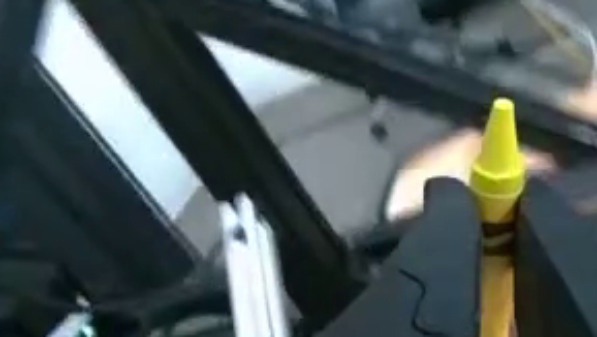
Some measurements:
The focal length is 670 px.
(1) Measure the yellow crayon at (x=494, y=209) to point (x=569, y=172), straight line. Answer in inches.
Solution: Approx. 8.4 in.
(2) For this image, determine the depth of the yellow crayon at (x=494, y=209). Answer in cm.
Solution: Approx. 9.2 cm.
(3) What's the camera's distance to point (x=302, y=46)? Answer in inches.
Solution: Approx. 12.8 in.
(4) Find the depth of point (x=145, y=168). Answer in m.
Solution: Approx. 2.841 m.
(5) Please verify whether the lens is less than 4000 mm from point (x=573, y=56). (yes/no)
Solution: Yes.
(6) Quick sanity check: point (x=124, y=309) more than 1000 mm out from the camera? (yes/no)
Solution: No.
